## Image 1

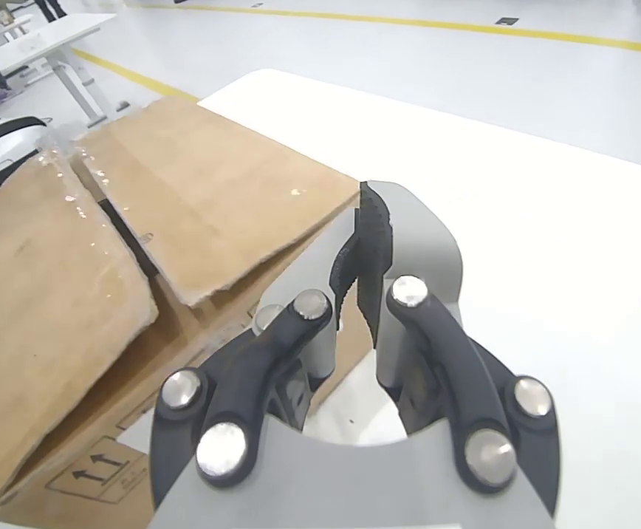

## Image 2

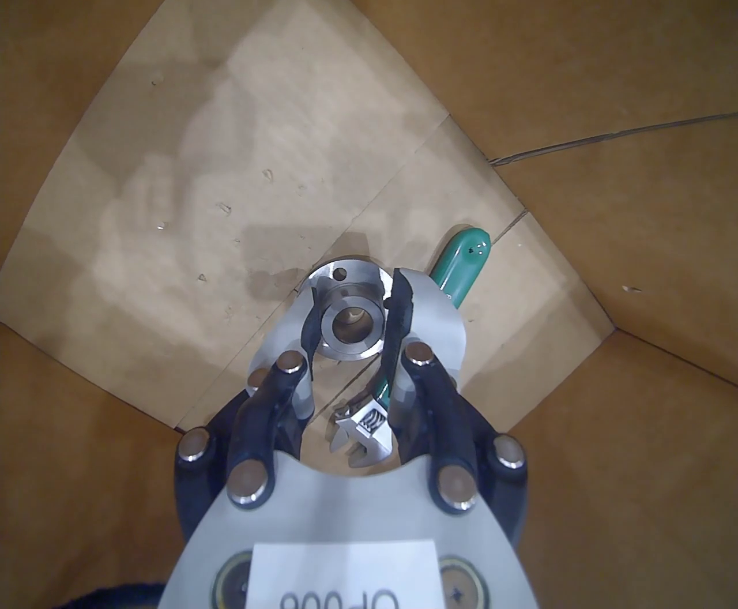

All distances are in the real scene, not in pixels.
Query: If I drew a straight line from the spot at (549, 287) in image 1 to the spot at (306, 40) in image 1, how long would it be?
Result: 2760 millimetres
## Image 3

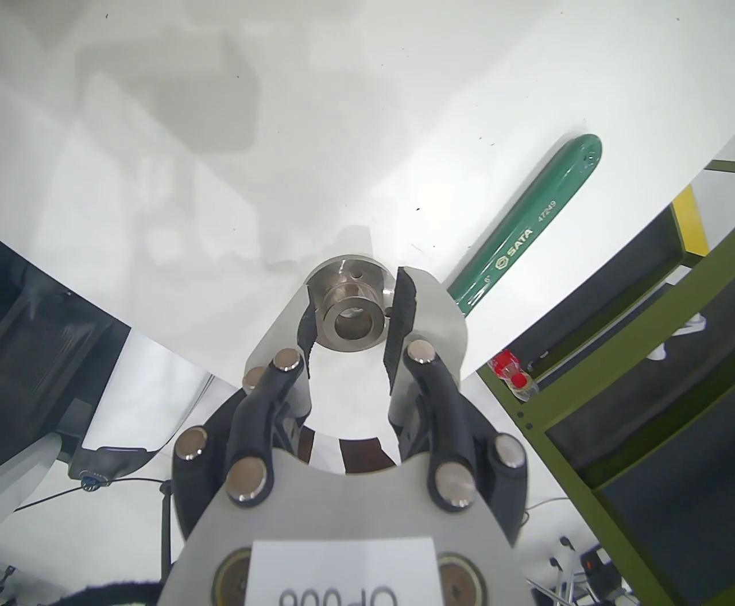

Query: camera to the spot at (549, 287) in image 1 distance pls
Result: 306 millimetres
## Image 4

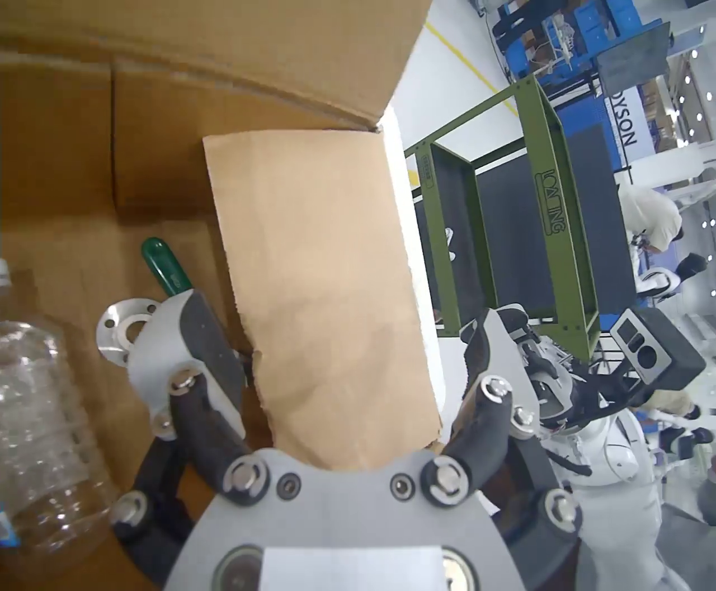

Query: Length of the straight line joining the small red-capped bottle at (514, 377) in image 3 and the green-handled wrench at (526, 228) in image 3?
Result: 623 millimetres
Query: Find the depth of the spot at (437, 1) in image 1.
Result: 2319 millimetres
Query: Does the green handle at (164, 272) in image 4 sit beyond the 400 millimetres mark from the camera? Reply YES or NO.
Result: NO
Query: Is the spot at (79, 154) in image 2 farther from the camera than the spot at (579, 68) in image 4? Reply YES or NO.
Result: NO
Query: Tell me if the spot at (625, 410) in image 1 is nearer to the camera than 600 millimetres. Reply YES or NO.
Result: YES
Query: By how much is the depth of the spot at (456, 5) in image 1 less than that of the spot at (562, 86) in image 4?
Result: 1556 millimetres
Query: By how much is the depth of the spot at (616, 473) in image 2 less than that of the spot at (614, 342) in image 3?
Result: 320 millimetres
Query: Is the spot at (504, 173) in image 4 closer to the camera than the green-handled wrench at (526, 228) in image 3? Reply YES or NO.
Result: NO
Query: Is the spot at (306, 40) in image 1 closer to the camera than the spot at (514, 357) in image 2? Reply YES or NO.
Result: NO
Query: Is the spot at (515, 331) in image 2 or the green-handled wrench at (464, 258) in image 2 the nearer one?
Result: the green-handled wrench at (464, 258) in image 2
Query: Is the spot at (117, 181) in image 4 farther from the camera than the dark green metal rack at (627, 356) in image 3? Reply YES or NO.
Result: NO
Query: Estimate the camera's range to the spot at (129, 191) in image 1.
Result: 274 millimetres
